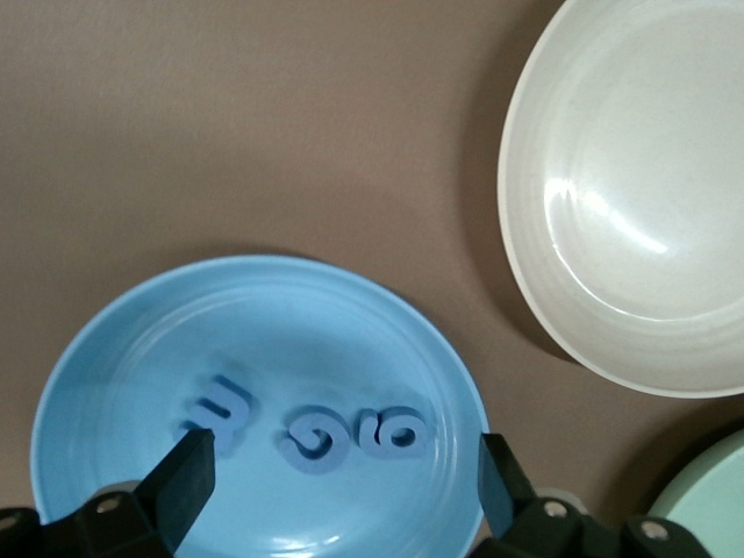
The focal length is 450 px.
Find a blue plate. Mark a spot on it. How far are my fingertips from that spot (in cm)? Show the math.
Where the fingertips would meet: at (347, 454), depth ≈ 16.4 cm
Blue plate: at (247, 343), depth ≈ 20.5 cm
Ahead = object depth - fingertip depth = 20.5 - 16.4 = 4.1 cm
Right of the fingertips ≈ -4.8 cm
Down from the fingertips ≈ -3.5 cm
Total distance = √(ahead² + right² + down²) = √(4.1² + (-4.8)² + (-3.5)²) = 7.2 cm
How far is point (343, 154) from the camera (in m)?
0.20
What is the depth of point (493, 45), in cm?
19.2
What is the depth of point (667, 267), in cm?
21.0
